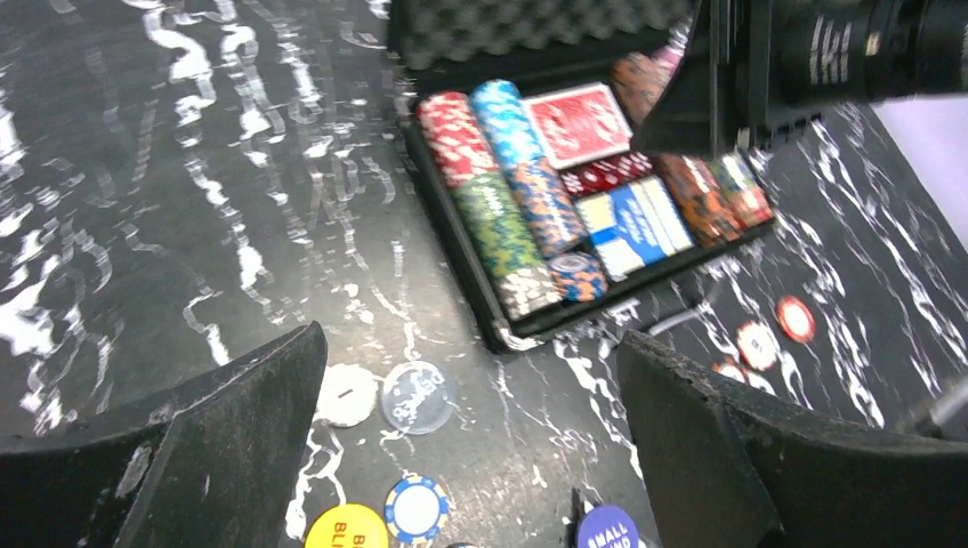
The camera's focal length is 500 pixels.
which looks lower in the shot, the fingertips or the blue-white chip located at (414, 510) the blue-white chip located at (414, 510)
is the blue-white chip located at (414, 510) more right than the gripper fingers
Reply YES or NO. NO
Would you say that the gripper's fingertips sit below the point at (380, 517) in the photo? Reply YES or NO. NO
